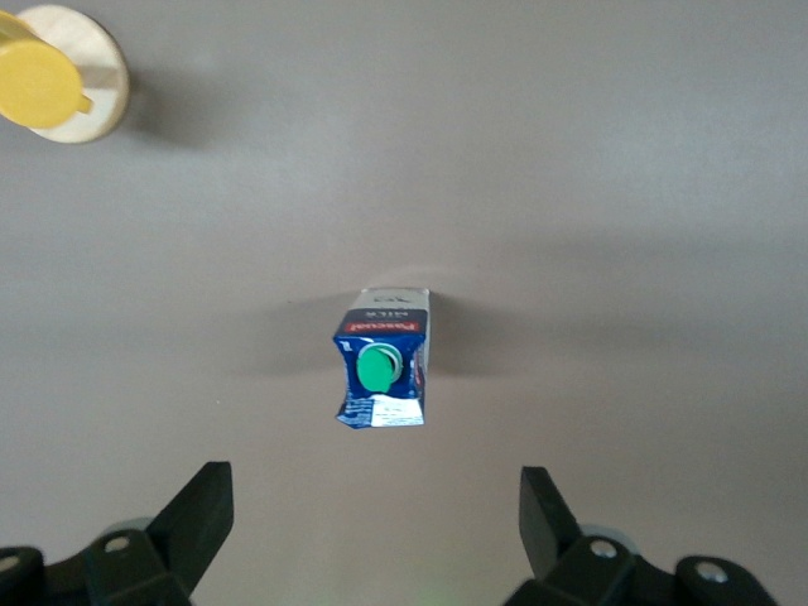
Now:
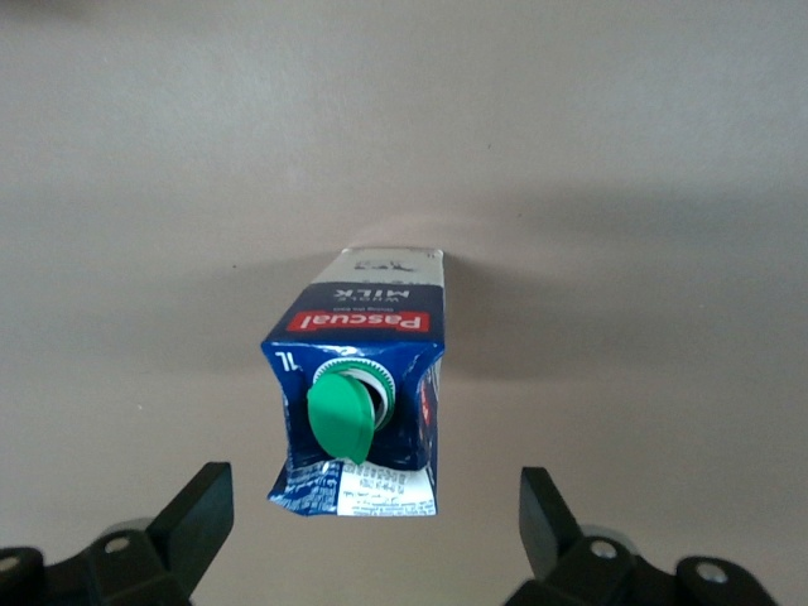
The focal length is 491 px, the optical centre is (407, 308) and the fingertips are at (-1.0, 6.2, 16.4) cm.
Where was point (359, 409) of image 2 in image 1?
[385, 366]
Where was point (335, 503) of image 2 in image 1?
[370, 420]
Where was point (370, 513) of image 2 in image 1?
[389, 424]
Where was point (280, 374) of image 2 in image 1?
[343, 352]
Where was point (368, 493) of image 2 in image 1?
[388, 413]
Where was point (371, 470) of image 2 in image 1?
[389, 402]
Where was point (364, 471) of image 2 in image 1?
[385, 403]
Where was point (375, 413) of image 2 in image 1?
[392, 370]
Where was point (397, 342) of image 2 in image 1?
[402, 335]
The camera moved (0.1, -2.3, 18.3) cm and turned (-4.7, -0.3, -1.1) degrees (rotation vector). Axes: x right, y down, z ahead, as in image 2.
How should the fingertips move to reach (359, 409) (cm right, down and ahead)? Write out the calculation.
Same point in image 1: (385, 366)
Lens distortion: small
Corrected for the turn = (385, 366) rotated by (4.7, 0.3, 1.1) degrees = (387, 325)
Parallax in y = 325 - 409 = -84 px
Pixels from centre = 325 - 308 = 17 px
Depth = (focal length * move down - pixels from centre * move ahead) / parallax = (491 * (-2.3) - 17 * 18.3) / (-84) = (-1129.3 - 311.1) / (-84) = -1440.4 / (-84) = 17.1 cm
Right of the camera = (x - centre x) * depth / focal length = (359 - 407) * 17.1 / 491 = -1.7 cm
Down from the camera = (y - centre y) * depth / focal length = (409 - 308) * 17.1 / 491 = 3.5 cm
From the fingertips = (right, down, depth) - fingertips = (-1.7, 3.5, 17.1) - (-1.0, 6.2, 16.4) = (-0.7, -2.7, 0.7) cm
Between the fingers? no
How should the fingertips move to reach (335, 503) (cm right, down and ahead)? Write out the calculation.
Same point in image 1: (370, 420)
Lens distortion: small
Corrected for the turn = (370, 420) rotated by (4.7, 0.3, 1.1) degrees = (371, 378)
Parallax in y = 378 - 503 = -125 px
Pixels from centre = 378 - 308 = 70 px
Depth = (focal length * move down - pixels from centre * move ahead) / parallax = (491 * (-2.3) - 70 * 18.3) / (-125) = (-1129.3 - 1281) / (-125) = -2410.3 / (-125) = 19.3 cm
Right of the camera = (x - centre x) * depth / focal length = (335 - 407) * 19.3 / 491 = -2.8 cm
Down from the camera = (y - centre y) * depth / focal length = (503 - 308) * 19.3 / 491 = 7.7 cm
From the fingertips = (right, down, depth) - fingertips = (-2.8, 7.7, 19.3) - (-1.0, 6.2, 16.4) = (-1.8, 1.5, 2.9) cm
Between the fingers? no
